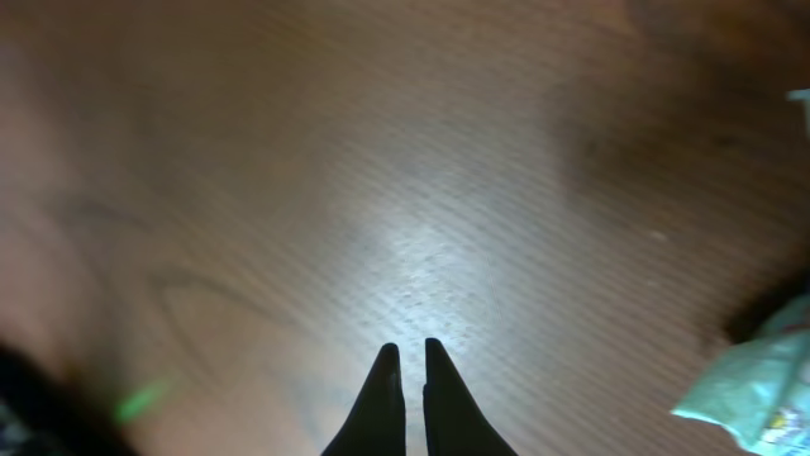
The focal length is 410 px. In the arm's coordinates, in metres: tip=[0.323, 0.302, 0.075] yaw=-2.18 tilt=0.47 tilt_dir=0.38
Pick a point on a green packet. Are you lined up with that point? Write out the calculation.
Green packet: pixel (749, 393)
Spot straight below the gripper: (480, 277)
Offset right in the picture: about 0.084 m
Offset up in the picture: about -0.016 m
Picture right, in the arm's axes = (cos(yaw), sin(yaw)) = (cos(-2.18), sin(-2.18)) = (-0.572, -0.820)
Picture up, in the arm's axes = (-sin(yaw), cos(yaw)) = (0.820, -0.572)
Move = offset right * picture right + offset up * picture up = 0.084 * (-0.572, -0.820) + (-0.016) * (0.820, -0.572) = (-0.061, -0.060) m
Target = tip + move = (0.323, 0.302) + (-0.061, -0.060) = (0.262, 0.242) m
Distance to move = sqrt((-0.061)^2 + (-0.060)^2) = 0.086 m
Lined up (within 0.02 m)? 0.086 >= 0.02, so no
